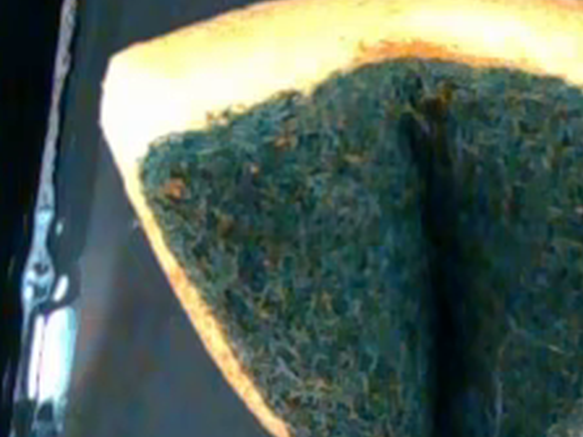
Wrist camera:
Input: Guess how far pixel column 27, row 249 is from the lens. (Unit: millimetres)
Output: 165 mm.
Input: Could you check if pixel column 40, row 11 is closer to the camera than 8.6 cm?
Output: No.
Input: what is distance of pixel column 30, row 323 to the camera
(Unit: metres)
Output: 0.170 m.
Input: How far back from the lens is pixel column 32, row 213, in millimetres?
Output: 163 mm.
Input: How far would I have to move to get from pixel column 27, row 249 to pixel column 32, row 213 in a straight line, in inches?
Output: 0.3 in.
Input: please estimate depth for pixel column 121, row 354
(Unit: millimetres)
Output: 170 mm.
